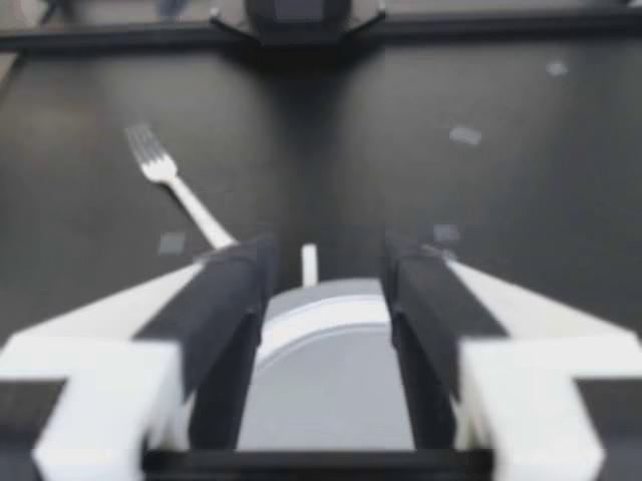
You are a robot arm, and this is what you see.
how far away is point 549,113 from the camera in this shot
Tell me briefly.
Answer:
The scene depth at point 549,113 is 60.9 centimeters.
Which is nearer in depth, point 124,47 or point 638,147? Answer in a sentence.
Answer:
For point 124,47 versus point 638,147, closer to the camera is point 638,147.
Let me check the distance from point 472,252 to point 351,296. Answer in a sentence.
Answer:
Point 351,296 lies at a distance from point 472,252 of about 10.8 centimeters.
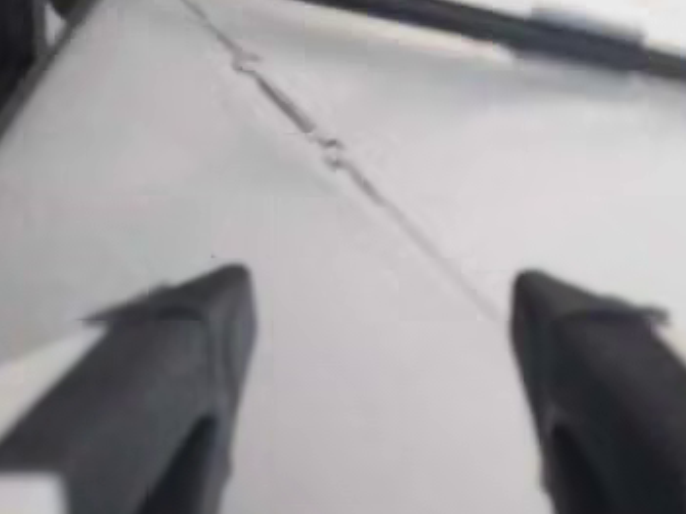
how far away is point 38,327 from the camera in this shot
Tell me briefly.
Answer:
The scene depth at point 38,327 is 66.7 centimeters.
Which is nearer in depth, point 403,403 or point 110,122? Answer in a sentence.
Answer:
For point 403,403 versus point 110,122, closer to the camera is point 403,403.
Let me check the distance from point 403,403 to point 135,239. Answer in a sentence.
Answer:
Point 135,239 lies at a distance from point 403,403 of about 18.4 centimeters.
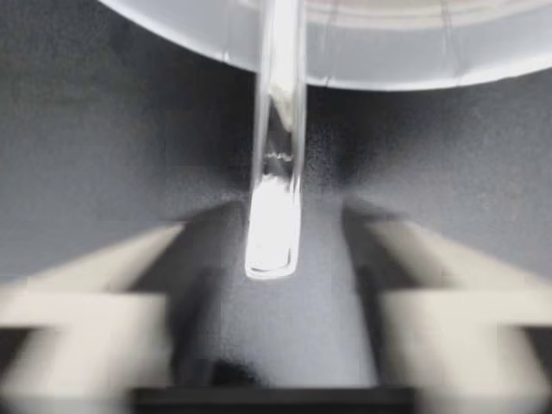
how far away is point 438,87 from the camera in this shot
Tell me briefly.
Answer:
The scene depth at point 438,87 is 14.7 centimeters.
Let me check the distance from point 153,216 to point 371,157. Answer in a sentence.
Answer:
Point 371,157 lies at a distance from point 153,216 of about 6.8 centimeters.
